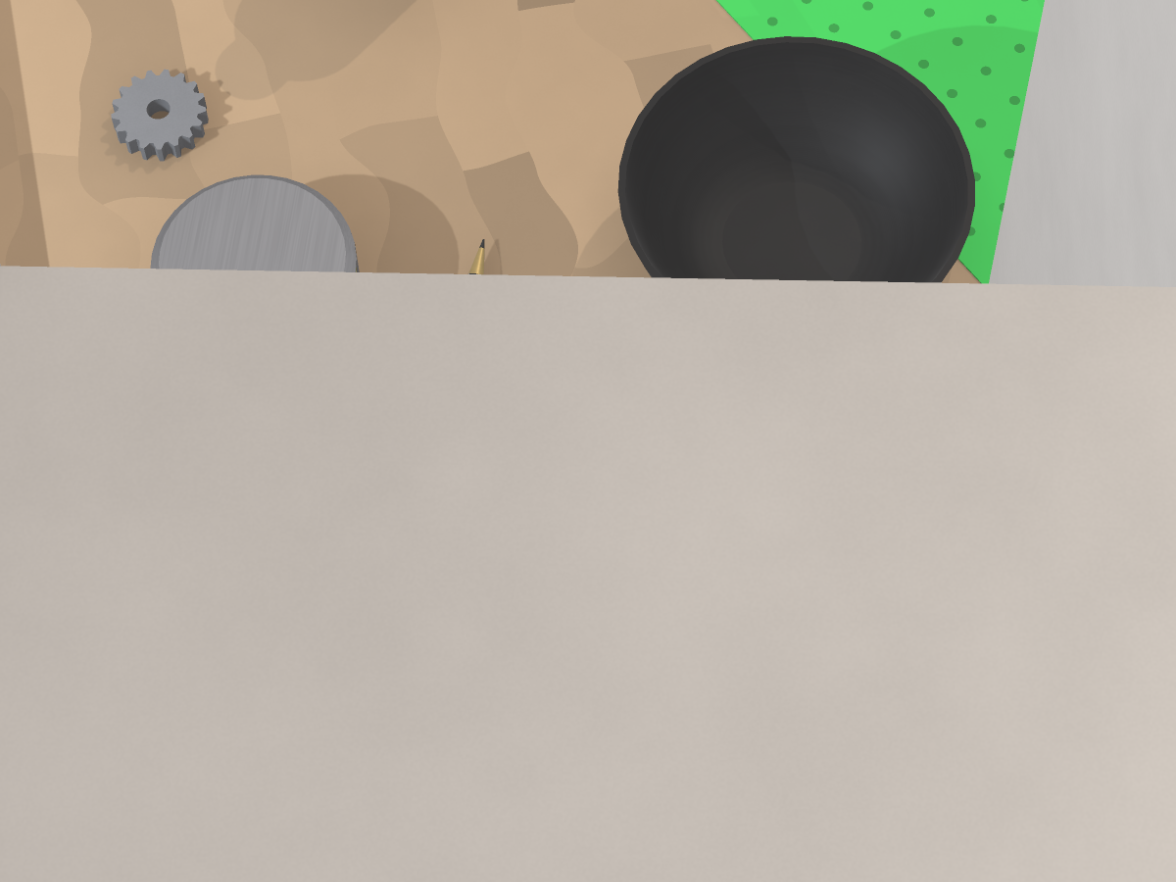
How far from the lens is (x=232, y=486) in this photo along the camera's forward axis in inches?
24.54

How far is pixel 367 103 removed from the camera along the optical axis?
1.39 m

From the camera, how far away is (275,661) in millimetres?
607

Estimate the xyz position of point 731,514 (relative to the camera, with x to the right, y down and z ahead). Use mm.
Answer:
(28, 14, 619)

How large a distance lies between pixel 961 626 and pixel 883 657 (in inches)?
0.64

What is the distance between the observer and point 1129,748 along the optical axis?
1.957 ft

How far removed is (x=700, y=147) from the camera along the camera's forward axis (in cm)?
135.8

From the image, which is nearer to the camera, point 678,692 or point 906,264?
point 678,692

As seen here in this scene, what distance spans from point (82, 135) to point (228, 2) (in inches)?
3.59

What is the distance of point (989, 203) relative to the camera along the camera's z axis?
4.475 ft

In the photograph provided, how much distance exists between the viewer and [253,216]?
4.353 ft

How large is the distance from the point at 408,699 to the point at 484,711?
1.5 cm

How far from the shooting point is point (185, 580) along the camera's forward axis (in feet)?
2.02

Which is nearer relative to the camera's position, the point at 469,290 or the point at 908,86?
the point at 469,290

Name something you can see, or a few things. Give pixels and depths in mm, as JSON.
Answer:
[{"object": "gear", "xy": [166, 128], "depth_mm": 1376}]

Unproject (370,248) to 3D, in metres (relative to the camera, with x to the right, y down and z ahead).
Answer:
(-0.092, -0.082, 1.359)

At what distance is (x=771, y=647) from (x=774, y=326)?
0.227ft

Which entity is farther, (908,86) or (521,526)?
(908,86)
